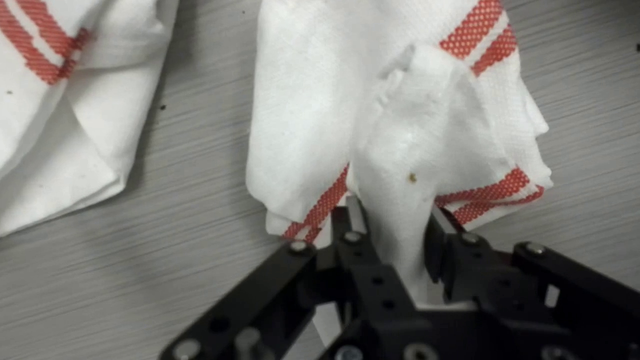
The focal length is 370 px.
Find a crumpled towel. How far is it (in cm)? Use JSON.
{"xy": [400, 115], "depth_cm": 13.7}
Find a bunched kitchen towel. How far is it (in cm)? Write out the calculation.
Location: (310, 110)
Edges: (248, 154), (540, 154)
Size in pixels = 540 - 248 = 292 px
Actual size ~ 12.4 cm
Depth = focal length * actual size / size in pixels = 370 * 12.4 / 292 = 15.7 cm
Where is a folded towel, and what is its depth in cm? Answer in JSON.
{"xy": [75, 115], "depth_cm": 16.6}
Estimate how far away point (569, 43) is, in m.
0.168
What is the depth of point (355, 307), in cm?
10.1
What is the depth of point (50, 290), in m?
0.209
